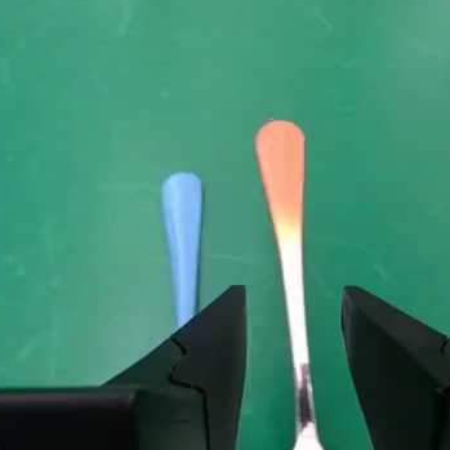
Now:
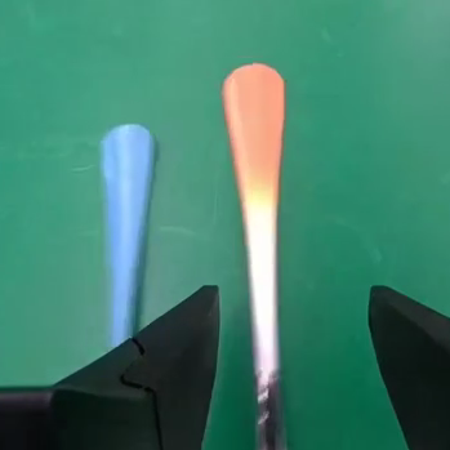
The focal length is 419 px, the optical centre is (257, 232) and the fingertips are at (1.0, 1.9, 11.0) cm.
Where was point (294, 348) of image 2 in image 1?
[321, 347]
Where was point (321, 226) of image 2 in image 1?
[338, 249]
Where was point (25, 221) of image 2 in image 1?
[103, 250]
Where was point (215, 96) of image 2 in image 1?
[249, 147]
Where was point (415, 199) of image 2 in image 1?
[412, 226]
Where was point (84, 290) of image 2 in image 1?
[154, 304]
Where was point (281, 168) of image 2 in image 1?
[304, 203]
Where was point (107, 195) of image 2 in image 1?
[168, 229]
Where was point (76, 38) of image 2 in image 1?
[133, 102]
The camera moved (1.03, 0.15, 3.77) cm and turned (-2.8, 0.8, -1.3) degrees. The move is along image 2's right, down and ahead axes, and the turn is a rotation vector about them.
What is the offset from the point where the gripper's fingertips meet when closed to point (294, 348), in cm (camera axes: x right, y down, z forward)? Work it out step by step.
Same point in image 1: (321, 347)
Lens distortion: small
Without the rotation = (321, 347) rotated by (2.8, -0.8, 1.3) degrees = (312, 326)
Shift in y = 326 - 348 = -22 px
Pixels from centre = 326 - 232 = 94 px
Depth = (focal length * move down - pixels from centre * move ahead) / shift = (419 * 0.15 - 94 * 3.77) / (-22) = (62.85 - 354.38) / (-22) = -291.53 / (-22) = 13.3 cm
Right of the camera = (x - centre x) * depth / focal length = (294 - 257) * 13.3 / 419 = 1.2 cm
Down from the camera = (y - centre y) * depth / focal length = (348 - 232) * 13.3 / 419 = 3.7 cm
Offset = (right, down, depth) - fingertips = (1.2, 3.7, 13.3) - (1.0, 1.9, 11.0) = (0.2, 1.8, 2.3) cm
Would the fingertips close on that exact spot? no
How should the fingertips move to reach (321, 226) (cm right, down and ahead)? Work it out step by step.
Same point in image 1: (338, 249)
Lens distortion: small
Without the rotation = (338, 249) rotated by (2.8, -0.8, 1.3) degrees = (332, 230)
Shift in x = 332 - 321 = 11 px
Pixels from centre = 332 - 257 = 75 px
Depth = (focal length * move right - pixels from centre * move ahead) / shift = (419 * 1.03 - 75 * 3.77) / 11 = (431.57 - 282.75) / 11 = 148.82 / 11 = 13.5 cm
Right of the camera = (x - centre x) * depth / focal length = (321 - 257) * 13.5 / 419 = 2.1 cm
Down from the camera = (y - centre y) * depth / focal length = (226 - 232) * 13.5 / 419 = -0.2 cm
Offset = (right, down, depth) - fingertips = (2.1, -0.2, 13.5) - (1.0, 1.9, 11.0) = (1.1, -2.1, 2.5) cm
Would the fingertips close on that exact spot? no
